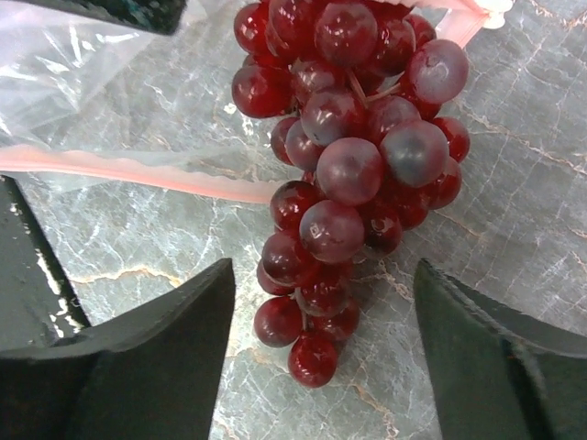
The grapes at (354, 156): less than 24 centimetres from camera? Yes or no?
Yes

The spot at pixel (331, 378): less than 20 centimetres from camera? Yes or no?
Yes

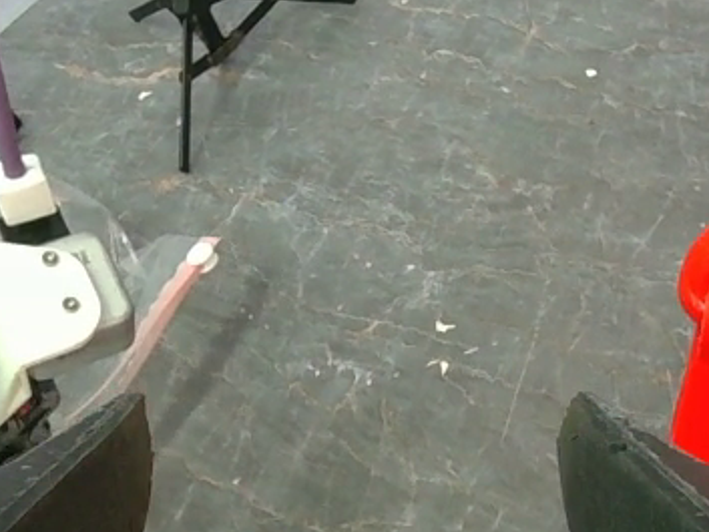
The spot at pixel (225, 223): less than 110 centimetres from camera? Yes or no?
Yes

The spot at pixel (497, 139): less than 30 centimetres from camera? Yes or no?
No

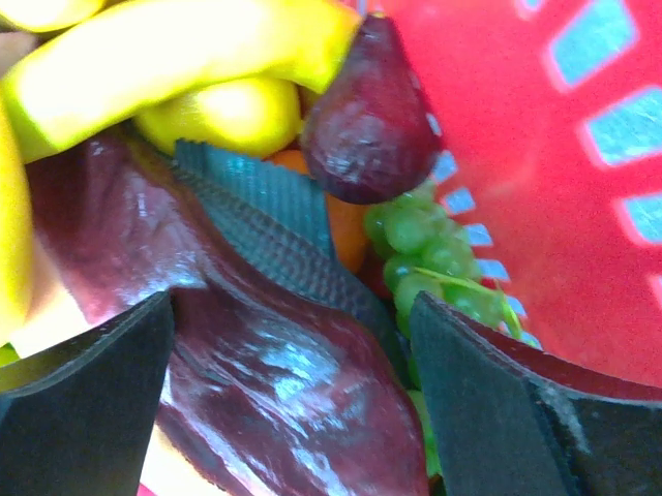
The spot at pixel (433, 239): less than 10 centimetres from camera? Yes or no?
No

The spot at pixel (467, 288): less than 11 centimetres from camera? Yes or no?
No

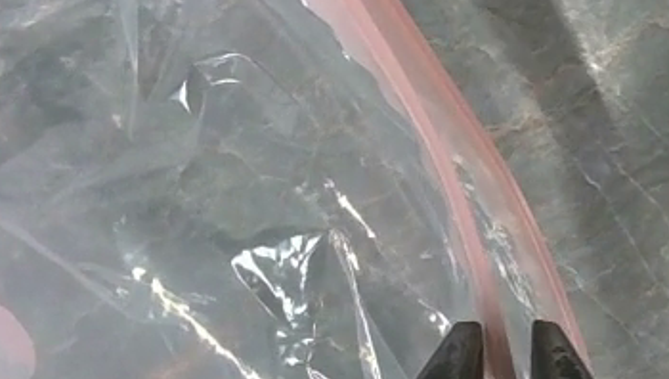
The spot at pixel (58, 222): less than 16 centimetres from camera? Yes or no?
No

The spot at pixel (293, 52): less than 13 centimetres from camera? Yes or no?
No

